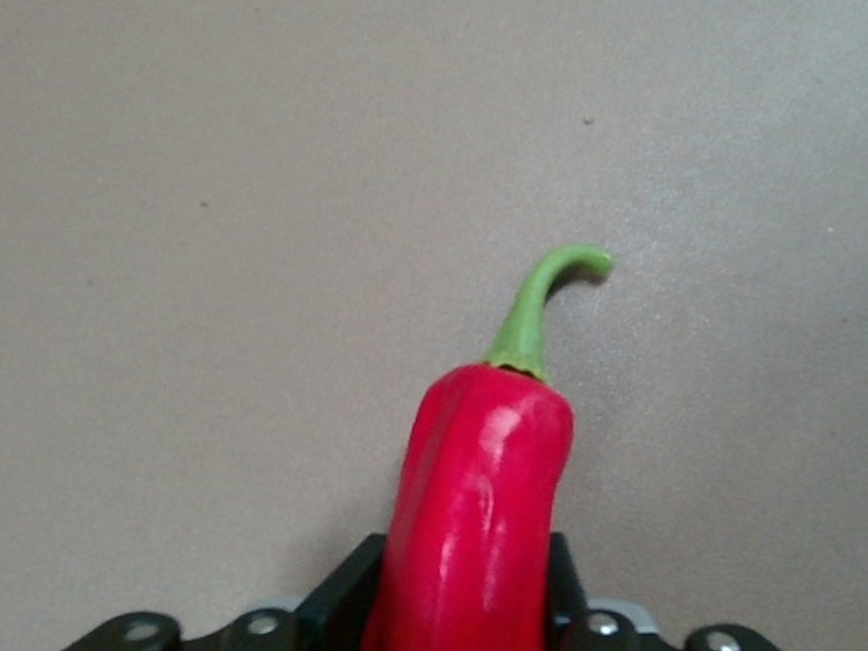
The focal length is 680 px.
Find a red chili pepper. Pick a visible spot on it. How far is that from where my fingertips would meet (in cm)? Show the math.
Where the fingertips would meet: pixel (462, 596), depth ≈ 16.4 cm
Red chili pepper: pixel (454, 639), depth ≈ 11.5 cm
Forward = object depth - fingertip depth = 11.5 - 16.4 = -4.9 cm
Right of the fingertips ≈ 0.2 cm
Down from the fingertips ≈ -1.1 cm
Straight-line distance = √(forward² + right² + down²) = √((-4.9)² + 0.2² + (-1.1)²) = 5.0 cm
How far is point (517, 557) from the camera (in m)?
0.122
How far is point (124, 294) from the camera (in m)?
0.176
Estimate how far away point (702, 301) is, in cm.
18.2
